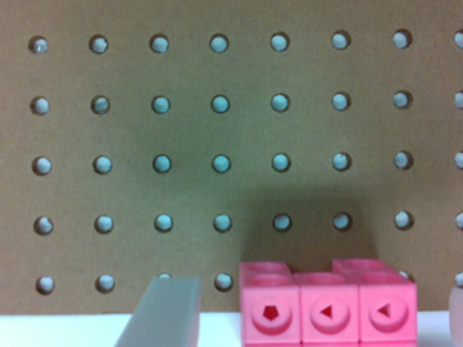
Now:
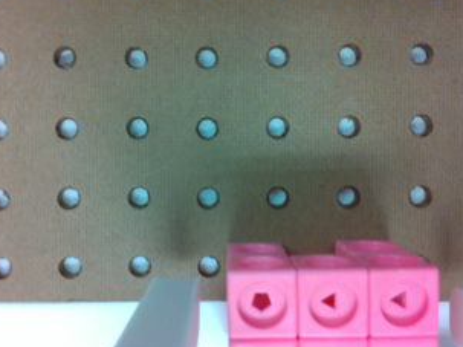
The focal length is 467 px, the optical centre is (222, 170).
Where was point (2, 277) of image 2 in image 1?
[46, 293]
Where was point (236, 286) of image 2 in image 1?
[249, 300]
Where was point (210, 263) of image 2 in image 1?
[224, 279]
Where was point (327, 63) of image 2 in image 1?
[323, 108]
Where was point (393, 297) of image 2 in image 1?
[379, 308]
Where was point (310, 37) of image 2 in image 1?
[308, 86]
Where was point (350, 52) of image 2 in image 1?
[342, 98]
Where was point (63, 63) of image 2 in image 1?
[99, 109]
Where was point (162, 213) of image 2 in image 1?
[183, 236]
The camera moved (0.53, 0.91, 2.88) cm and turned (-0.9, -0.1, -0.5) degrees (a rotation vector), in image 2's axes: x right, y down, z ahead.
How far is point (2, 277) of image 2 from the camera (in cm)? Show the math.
In image 1: (46, 293)
Lens distortion: small
With the camera's turn undone = (46, 293) rotated by (0.9, 0.1, 0.5) degrees = (47, 284)
Parallax in x = 47 - 2 = 45 px
Pixels from centre = 47 - 222 = -175 px
Depth = (focal length * move right - pixels from centre * move ahead) / parallax = (467 * 0.53 - (-175) * 2.88) / 45 = (247.51 - (-504)) / 45 = 751.51 / 45 = 16.7 cm
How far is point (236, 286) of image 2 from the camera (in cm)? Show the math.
In image 1: (249, 300)
Lens distortion: small
With the camera's turn undone = (249, 300) rotated by (0.9, 0.1, 0.5) degrees = (249, 292)
Parallax in x = 249 - 236 = 13 px
Pixels from centre = 249 - 222 = 27 px
Depth = (focal length * move right - pixels from centre * move ahead) / parallax = (467 * 0.53 - 27 * 2.88) / 13 = (247.51 - 77.76) / 13 = 169.75 / 13 = 13.1 cm
